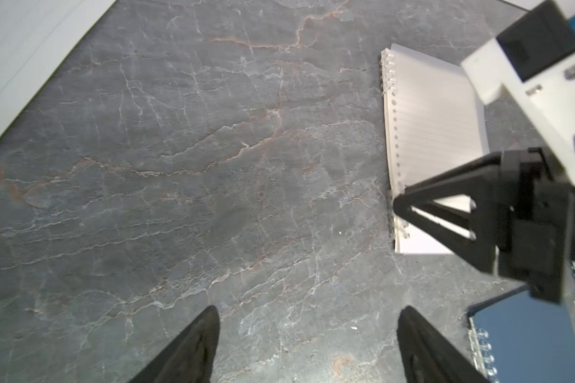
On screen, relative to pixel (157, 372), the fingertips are higher.
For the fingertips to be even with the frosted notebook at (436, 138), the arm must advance 19.5 cm.
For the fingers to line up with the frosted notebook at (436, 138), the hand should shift 14.5 cm right.
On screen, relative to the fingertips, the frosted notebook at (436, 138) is higher.
